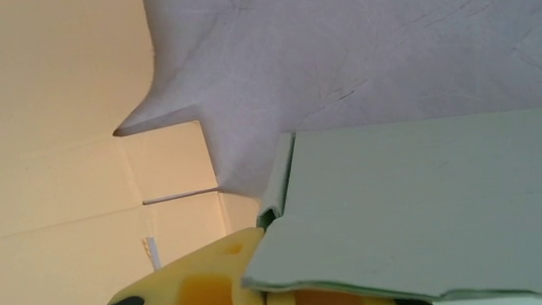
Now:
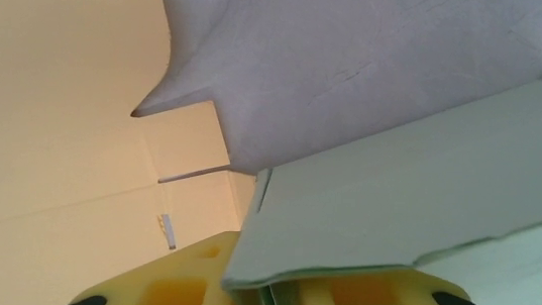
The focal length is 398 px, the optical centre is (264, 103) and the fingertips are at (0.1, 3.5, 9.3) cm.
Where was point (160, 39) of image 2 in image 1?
[144, 55]
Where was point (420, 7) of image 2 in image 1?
[419, 22]
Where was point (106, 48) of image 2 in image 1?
[85, 64]
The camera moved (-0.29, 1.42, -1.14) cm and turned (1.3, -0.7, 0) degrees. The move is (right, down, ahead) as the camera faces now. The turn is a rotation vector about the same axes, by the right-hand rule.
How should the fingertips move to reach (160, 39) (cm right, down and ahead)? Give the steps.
In image 1: (144, 55)
Lens distortion: small
With the camera's turn undone = (144, 55) rotated by (-1.3, 0.7, 0) degrees = (150, 64)
Parallax in y = 64 − 39 = 25 px
Pixels from centre = 64 − 103 = -39 px
Depth = (focal length × move down − pixels from centre × move ahead) ÷ parallax = (398 × 1.42 − (-39) × (-1.14)) ÷ 25 = (565.16 − 44.46) ÷ 25 = 520.7 ÷ 25 = 20.8 cm
Right of the camera = (x − centre x) × depth ÷ focal length = (160 − 264) × 20.8 ÷ 398 = -5.4 cm
Down from the camera = (y − centre y) × depth ÷ focal length = (39 − 103) × 20.8 ÷ 398 = -3.3 cm
From the fingertips = (right, down, depth) − fingertips = (-5.4, -3.3, 20.8) − (0.1, 3.5, 9.3) = (-5.5, -6.8, 11.5) cm
Would closing now pinch that exact spot? no
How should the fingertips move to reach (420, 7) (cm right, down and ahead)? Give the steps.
In image 1: (419, 22)
Lens distortion: small
With the camera's turn undone = (419, 22) rotated by (-1.3, 0.7, 0) degrees = (424, 31)
Parallax in y = 31 − 7 = 24 px
Pixels from centre = 31 − 103 = -72 px
Depth = (focal length × move down − pixels from centre × move ahead) ÷ parallax = (398 × 1.42 − (-72) × (-1.14)) ÷ 24 = (565.16 − 82.08) ÷ 24 = 483.08 ÷ 24 = 20.1 cm
Right of the camera = (x − centre x) × depth ÷ focal length = (420 − 264) × 20.1 ÷ 398 = 7.9 cm
Down from the camera = (y − centre y) × depth ÷ focal length = (7 − 103) × 20.1 ÷ 398 = -4.8 cm
From the fingertips = (right, down, depth) − fingertips = (7.9, -4.8, 20.1) − (0.1, 3.5, 9.3) = (7.8, -8.3, 10.8) cm
Would closing now pinch that exact spot? no
